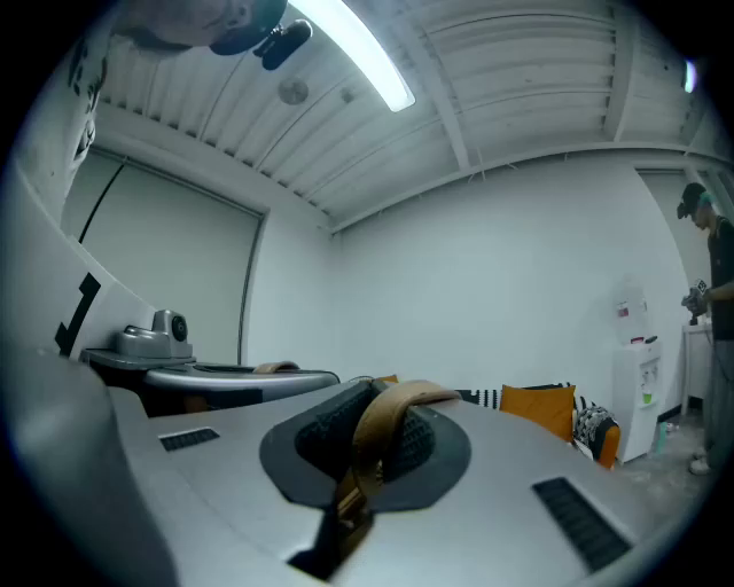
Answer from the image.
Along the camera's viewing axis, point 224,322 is 1.49 meters out.
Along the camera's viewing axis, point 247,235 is 1.78 meters out.
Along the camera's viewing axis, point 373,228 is 2.38 meters out.
